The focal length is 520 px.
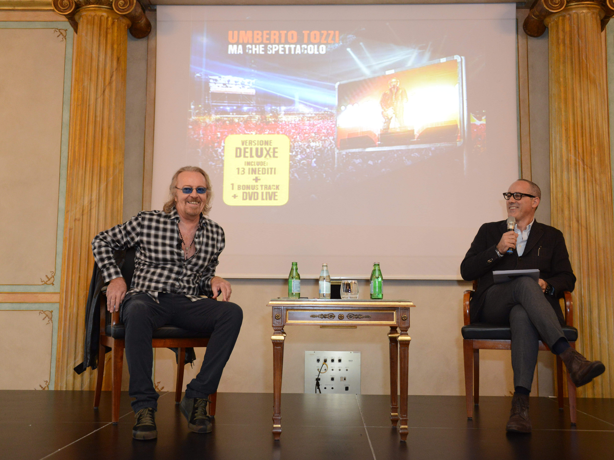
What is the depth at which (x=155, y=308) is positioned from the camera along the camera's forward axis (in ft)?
8.03

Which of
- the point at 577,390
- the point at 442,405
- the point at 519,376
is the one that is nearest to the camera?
the point at 519,376

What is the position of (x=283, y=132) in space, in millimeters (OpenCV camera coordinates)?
(-179, -739, 3980)

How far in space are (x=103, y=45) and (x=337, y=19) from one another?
1.76 meters

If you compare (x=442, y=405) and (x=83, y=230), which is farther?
(x=83, y=230)

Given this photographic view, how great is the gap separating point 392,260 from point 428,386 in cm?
94

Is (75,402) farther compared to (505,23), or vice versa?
(505,23)

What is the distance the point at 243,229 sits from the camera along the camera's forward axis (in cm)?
392

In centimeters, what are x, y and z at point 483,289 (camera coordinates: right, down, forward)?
(96, 33, 285)

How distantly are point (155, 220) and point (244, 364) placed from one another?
5.31 ft

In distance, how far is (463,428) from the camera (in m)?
2.35

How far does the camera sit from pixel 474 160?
12.7ft

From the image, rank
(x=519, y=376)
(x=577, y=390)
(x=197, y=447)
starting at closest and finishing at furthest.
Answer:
(x=197, y=447) < (x=519, y=376) < (x=577, y=390)

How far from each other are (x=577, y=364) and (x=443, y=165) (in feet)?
6.56

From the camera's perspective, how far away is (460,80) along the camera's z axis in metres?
3.96

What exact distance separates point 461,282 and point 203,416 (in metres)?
2.28

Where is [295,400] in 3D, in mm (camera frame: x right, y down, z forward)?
(-67, 998, 3063)

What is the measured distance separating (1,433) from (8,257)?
7.13ft

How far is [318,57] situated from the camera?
4.03 meters

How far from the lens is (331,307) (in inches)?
90.7

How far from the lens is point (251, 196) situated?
394 cm

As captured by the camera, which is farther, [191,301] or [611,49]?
[611,49]

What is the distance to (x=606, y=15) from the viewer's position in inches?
148
